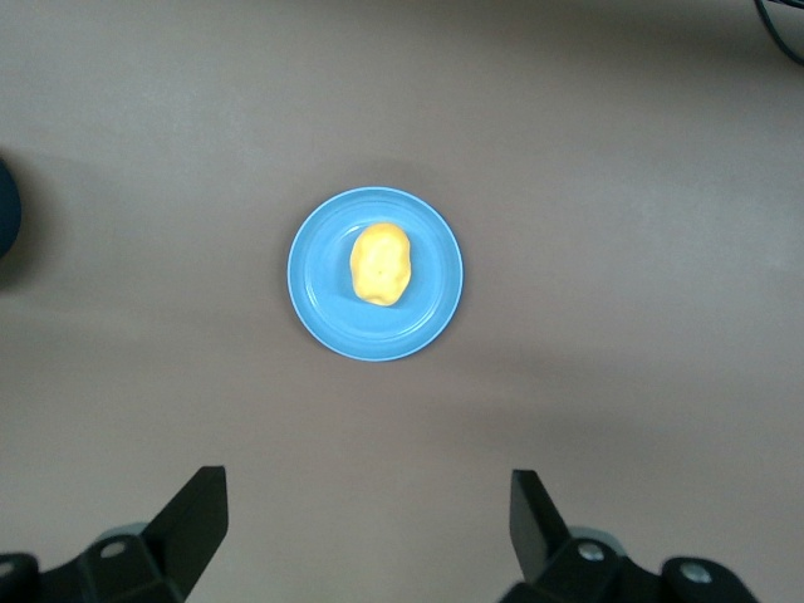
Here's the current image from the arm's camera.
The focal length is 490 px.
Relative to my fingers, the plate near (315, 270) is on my left.
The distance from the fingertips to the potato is 37.0 cm.
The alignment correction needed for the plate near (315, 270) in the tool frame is 8.9 cm left and 5.1 cm up.
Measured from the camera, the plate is 56.3 cm away.
